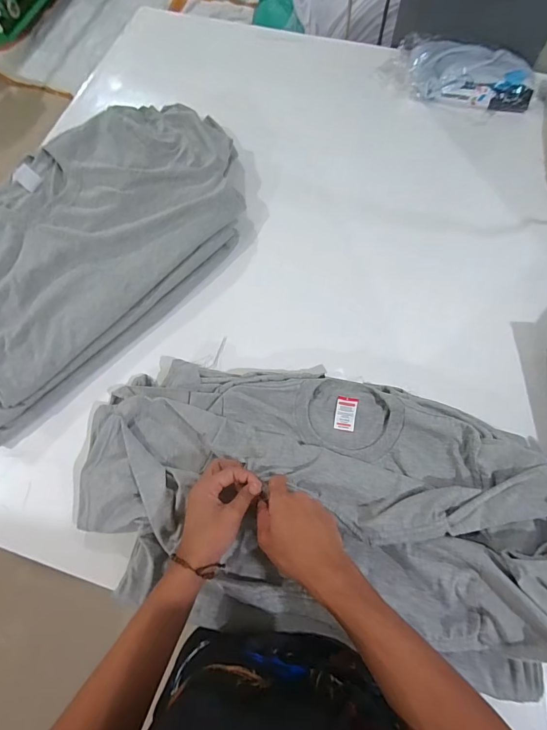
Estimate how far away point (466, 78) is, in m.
0.819
